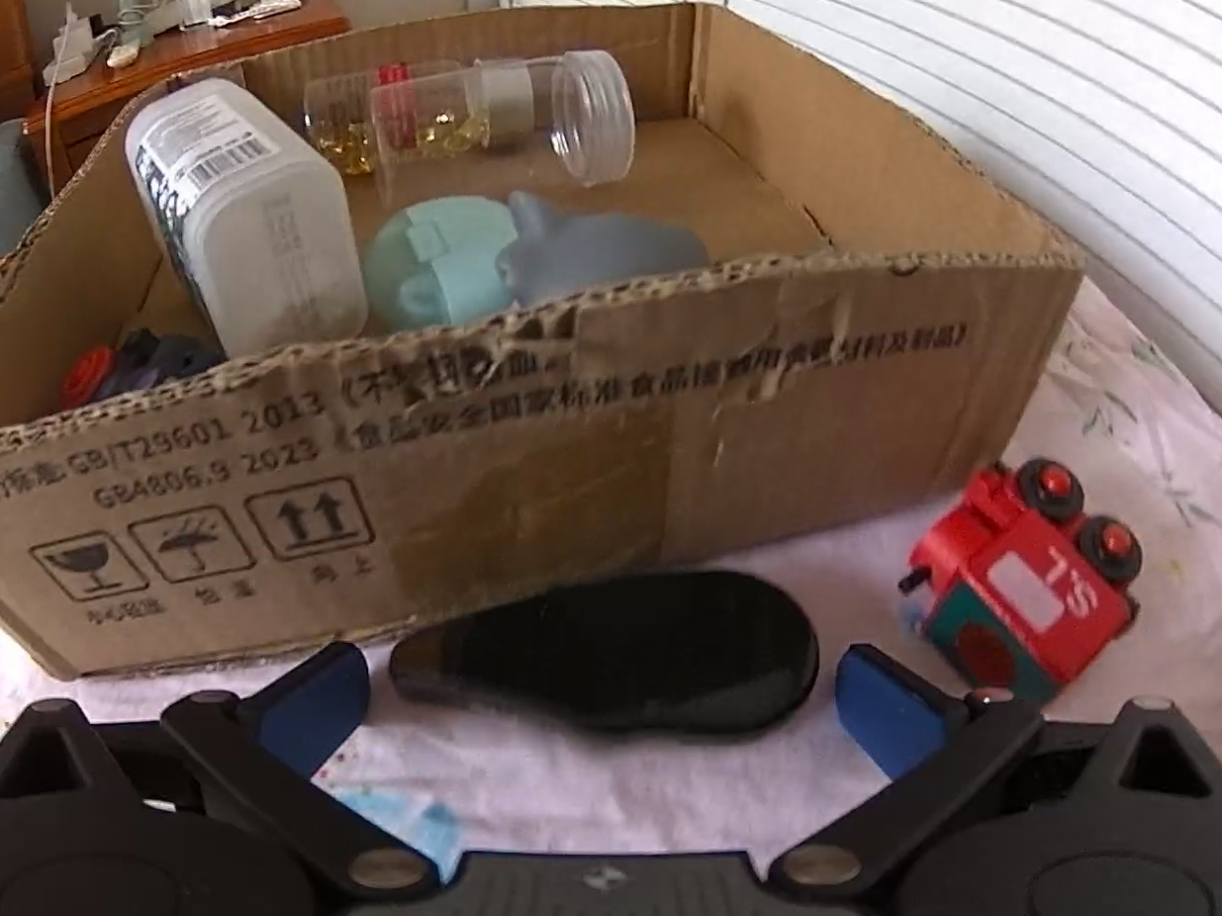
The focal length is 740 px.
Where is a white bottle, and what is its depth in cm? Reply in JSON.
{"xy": [246, 207], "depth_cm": 14.6}
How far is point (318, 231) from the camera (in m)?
0.165
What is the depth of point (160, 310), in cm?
21.7
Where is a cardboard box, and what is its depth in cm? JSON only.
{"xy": [862, 345], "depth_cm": 12.7}
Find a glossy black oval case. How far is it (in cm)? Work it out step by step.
Pixel: (703, 653)
Edges: (393, 652), (817, 652)
Apparent size = 817 − 393 = 424 px
Physical size ≈ 8.8 cm
Distance = focal length × physical size / apparent size = 740 × 8.8 / 424 = 15.4 cm
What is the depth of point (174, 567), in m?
0.122
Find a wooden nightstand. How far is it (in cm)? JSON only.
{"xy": [87, 104], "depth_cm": 70.2}
